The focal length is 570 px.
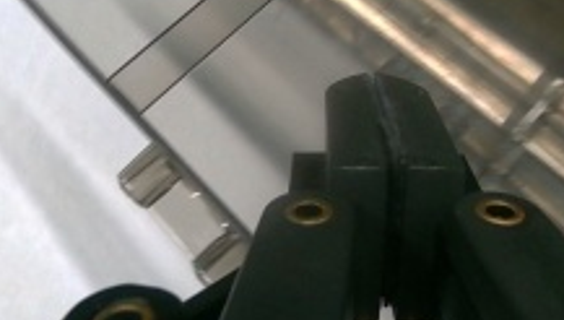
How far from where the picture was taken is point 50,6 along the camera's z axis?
0.802 ft

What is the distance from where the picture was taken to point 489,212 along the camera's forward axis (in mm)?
72

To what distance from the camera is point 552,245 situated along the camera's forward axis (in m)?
0.064

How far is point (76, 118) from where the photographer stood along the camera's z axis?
224 mm

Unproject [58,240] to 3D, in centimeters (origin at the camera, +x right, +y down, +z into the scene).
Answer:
(-7.7, 2.7, 20.6)

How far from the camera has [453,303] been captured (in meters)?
0.074

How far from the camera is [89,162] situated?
21.6 cm

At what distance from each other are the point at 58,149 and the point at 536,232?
0.627 feet

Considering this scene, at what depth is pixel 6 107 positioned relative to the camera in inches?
9.05

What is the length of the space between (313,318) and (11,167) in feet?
0.631

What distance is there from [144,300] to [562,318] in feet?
0.144

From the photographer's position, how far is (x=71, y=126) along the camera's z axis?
223 mm

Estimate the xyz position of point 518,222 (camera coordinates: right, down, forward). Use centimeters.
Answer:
(2.9, 0.8, 6.9)

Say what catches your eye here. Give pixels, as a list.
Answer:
- latch (180,201)

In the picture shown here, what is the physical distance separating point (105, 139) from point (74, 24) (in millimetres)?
55
